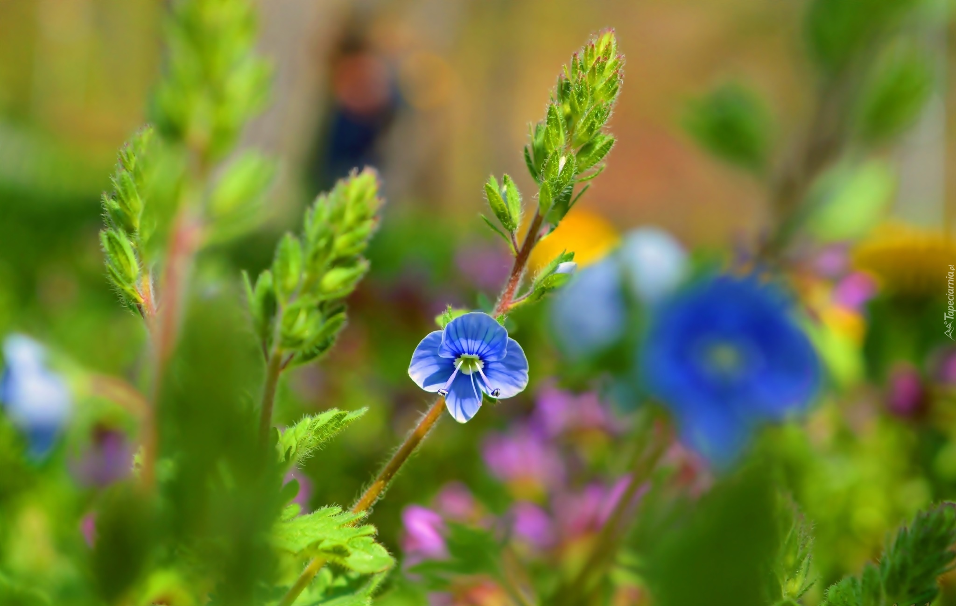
Q: Any idea how wide the blue flower at pixel <727, 363> is, in centimetres?
A: Roughly 1.3 cm
Q: How long is the green bud cluster at pixel <565, 138> please, in centimetres?
A: Roughly 1.9 cm
Q: What's the range from the camera to the blue flower at pixel <727, 363>, in centimetres?
A: Roughly 9.5 cm
